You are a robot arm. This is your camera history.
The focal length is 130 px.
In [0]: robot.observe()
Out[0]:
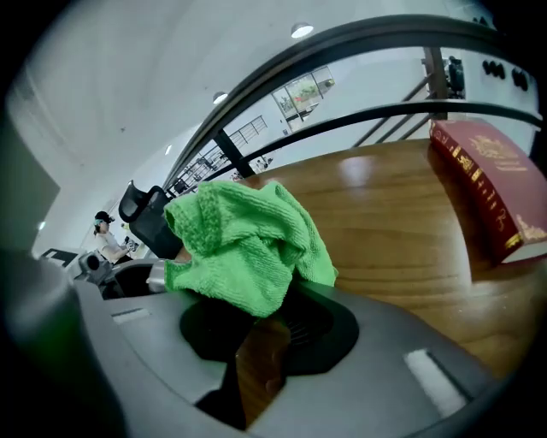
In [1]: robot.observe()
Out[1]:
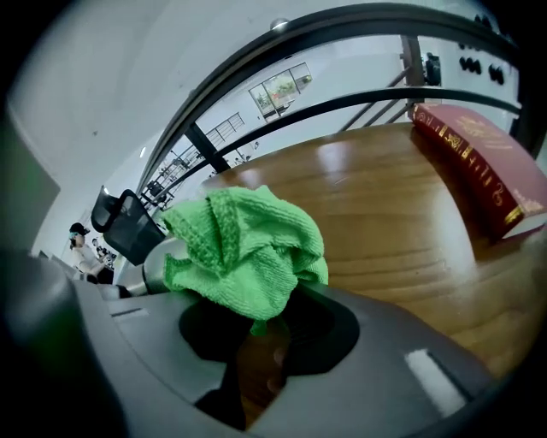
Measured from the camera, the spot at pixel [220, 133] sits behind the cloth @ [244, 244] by 462 cm.
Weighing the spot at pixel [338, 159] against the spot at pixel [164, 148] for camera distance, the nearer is the spot at pixel [338, 159].
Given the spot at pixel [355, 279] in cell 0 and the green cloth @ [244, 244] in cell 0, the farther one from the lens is the spot at pixel [355, 279] in cell 0.
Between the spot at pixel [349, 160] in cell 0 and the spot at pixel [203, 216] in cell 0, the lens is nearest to the spot at pixel [203, 216] in cell 0.
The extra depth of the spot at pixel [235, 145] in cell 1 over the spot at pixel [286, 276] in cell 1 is 36 cm.
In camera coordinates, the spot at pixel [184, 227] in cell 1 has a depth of 6 cm.
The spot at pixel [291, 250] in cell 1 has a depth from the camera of 8 cm.
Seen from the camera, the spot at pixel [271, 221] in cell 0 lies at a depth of 8 cm.
